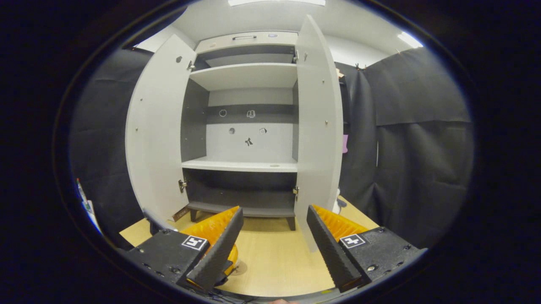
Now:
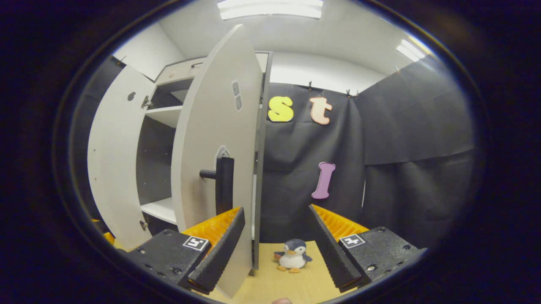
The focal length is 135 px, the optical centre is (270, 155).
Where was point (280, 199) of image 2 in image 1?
hidden
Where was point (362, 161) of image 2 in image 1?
[374, 123]
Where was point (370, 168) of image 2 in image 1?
[381, 128]
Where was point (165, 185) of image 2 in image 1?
[201, 144]
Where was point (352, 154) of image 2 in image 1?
[365, 116]
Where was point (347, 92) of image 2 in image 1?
[356, 65]
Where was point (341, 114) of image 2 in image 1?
[353, 82]
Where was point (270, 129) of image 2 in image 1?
hidden
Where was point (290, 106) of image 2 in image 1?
hidden
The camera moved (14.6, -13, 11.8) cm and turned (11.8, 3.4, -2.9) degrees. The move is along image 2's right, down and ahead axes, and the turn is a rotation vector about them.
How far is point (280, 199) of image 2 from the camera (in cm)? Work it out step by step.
In image 1: hidden, so can't triangulate
Depth by eye ~ 85.5 cm
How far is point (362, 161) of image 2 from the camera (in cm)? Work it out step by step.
In image 1: (374, 123)
Lens distortion: too large to triangulate
Depth by eye ~ 82.0 cm
